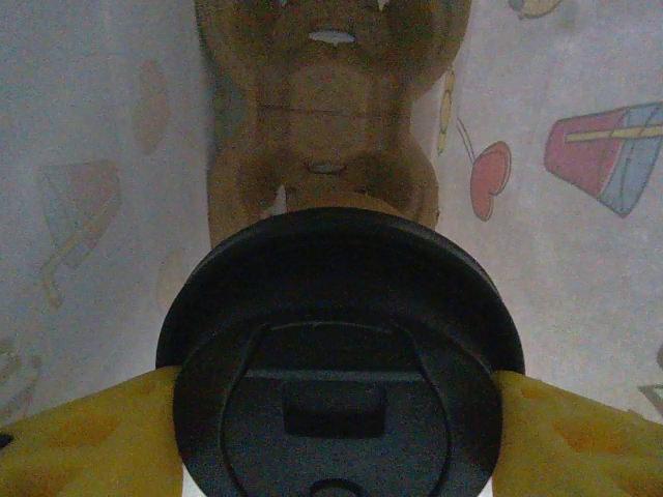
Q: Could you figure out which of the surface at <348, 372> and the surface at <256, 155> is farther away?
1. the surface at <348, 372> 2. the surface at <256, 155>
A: 2. the surface at <256, 155>
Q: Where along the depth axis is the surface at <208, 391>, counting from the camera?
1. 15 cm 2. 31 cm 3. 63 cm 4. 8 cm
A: 4. 8 cm
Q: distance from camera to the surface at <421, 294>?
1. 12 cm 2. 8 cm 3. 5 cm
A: 2. 8 cm
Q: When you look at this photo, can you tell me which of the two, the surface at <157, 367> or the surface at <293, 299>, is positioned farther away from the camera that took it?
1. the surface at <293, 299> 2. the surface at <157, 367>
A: 2. the surface at <157, 367>
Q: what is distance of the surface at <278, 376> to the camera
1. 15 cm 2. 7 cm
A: 2. 7 cm
